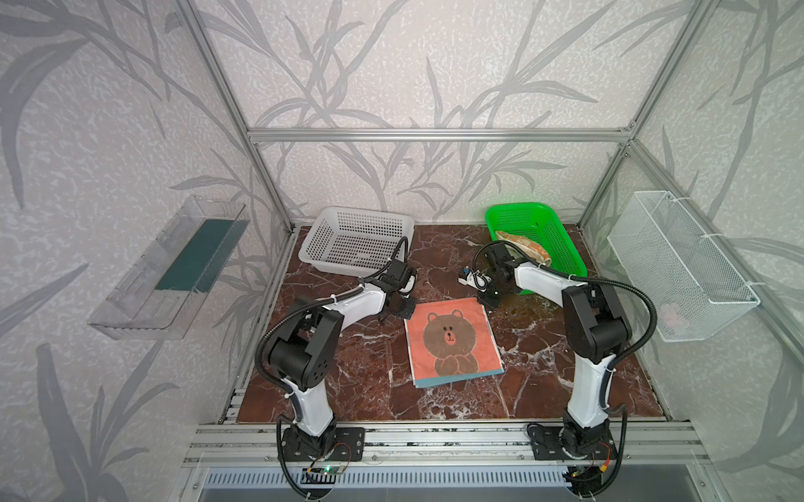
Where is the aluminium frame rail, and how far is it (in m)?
(254, 134), 0.959 m
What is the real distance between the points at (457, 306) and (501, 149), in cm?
54.5
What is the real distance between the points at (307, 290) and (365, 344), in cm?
29.1
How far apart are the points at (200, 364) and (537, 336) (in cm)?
93.7
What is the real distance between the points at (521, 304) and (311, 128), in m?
0.876
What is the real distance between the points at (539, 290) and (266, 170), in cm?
95.2
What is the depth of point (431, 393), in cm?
83.4
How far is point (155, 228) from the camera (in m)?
0.665
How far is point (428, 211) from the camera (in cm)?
123.9
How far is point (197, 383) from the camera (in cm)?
78.5
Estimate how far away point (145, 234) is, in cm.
63.6
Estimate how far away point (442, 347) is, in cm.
91.0
